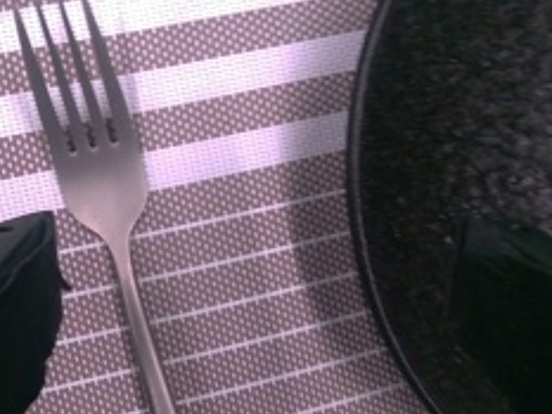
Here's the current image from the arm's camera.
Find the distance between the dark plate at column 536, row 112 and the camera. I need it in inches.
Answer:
6.4
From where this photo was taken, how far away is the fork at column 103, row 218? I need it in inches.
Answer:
5.5
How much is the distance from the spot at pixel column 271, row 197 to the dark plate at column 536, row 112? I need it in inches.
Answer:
3.2
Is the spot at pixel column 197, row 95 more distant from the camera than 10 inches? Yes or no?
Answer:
No
